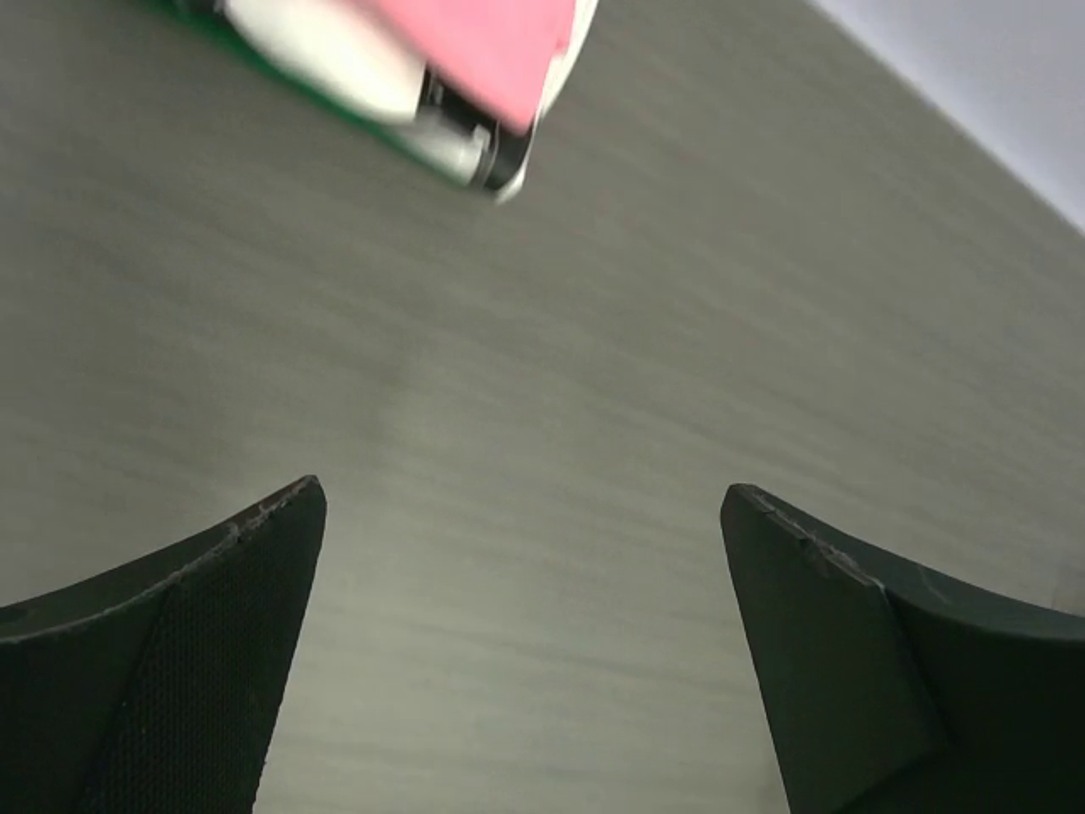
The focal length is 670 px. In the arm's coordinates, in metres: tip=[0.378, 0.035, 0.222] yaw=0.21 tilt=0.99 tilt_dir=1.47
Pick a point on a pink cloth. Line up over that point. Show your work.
Pink cloth: pixel (492, 50)
Going straight down, the gripper lands at: (362, 463)
Error right in the image ≈ 0.043 m
Error up in the image ≈ 0.186 m
Image right, in the arm's axes = (cos(yaw), sin(yaw)) = (cos(0.21), sin(0.21)) = (0.978, 0.208)
Image up, in the arm's axes = (-sin(yaw), cos(yaw)) = (-0.208, 0.978)
Move = error right × image right + error up × image up = 0.043 × (0.978, 0.208) + 0.186 × (-0.208, 0.978) = (0.003, 0.191) m
New position = tip + move = (0.378, 0.035) + (0.003, 0.191) = (0.381, 0.226) m
Length of the move = √(0.003² + 0.191²) = 0.191 m
Lined up already (within 0.02 m)? 0.191 ≥ 0.02, so no
